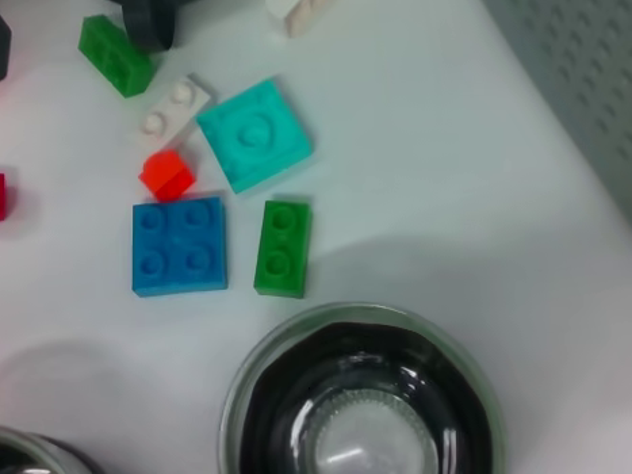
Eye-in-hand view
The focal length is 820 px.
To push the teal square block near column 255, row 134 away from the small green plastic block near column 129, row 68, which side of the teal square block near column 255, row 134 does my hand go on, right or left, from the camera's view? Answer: left
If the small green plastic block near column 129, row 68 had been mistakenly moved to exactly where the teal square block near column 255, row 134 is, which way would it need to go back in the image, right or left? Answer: left
